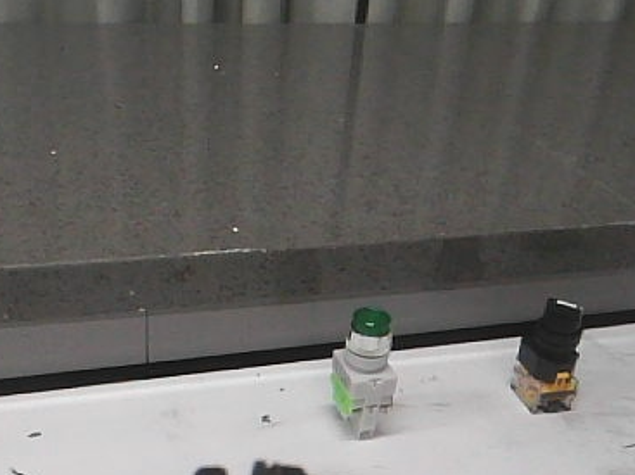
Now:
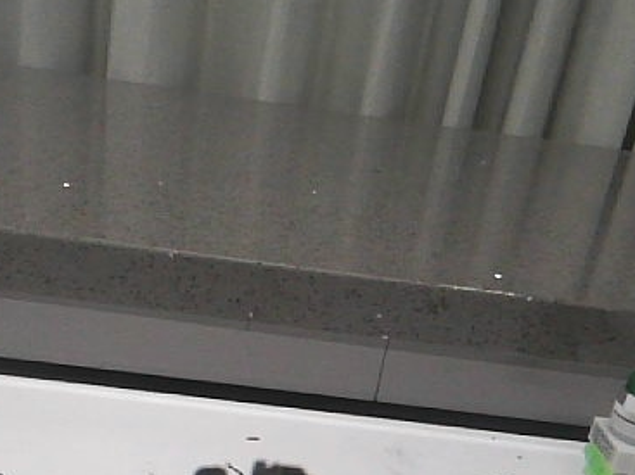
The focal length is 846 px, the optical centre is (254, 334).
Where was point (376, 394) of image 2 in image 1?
[147, 357]
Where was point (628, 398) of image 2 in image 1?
[354, 336]
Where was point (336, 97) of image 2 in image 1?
[71, 5]
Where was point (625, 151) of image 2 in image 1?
[359, 24]
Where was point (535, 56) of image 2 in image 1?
out of view
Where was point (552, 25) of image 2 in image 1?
out of view
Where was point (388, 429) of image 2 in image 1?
[163, 389]
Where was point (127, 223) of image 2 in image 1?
out of view
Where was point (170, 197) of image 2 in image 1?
out of view
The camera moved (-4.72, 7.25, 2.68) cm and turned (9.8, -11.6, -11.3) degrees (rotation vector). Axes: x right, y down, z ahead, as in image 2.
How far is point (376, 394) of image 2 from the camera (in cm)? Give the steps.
Match in image 1: (147, 357)
Lens distortion: small
Without the rotation = (147, 357) rotated by (-9.8, 11.6, 11.3) degrees = (301, 498)
Disparity in y = 498 - 394 = 104 px
Pixels from centre = 498 - 334 = 164 px
Depth = (focal length × move down - pixels from centre × move ahead) / disparity = (846 × 7.25 - 164 × 2.68) / 104 = (6133.5 - 439.52) / 104 = 5693.98 / 104 = 54.7 cm
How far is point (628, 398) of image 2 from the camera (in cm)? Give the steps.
Match in image 1: (354, 336)
Lens distortion: small
Without the rotation = (354, 336) rotated by (-9.8, 11.6, 11.3) degrees = (520, 524)
Disparity in y = 524 - 398 = 126 px
Pixels from centre = 524 - 334 = 190 px
Depth = (focal length × move down - pixels from centre × move ahead) / disparity = (846 × 7.25 - 190 × 2.68) / 126 = (6133.5 - 509.2) / 126 = 5624.3 / 126 = 44.6 cm
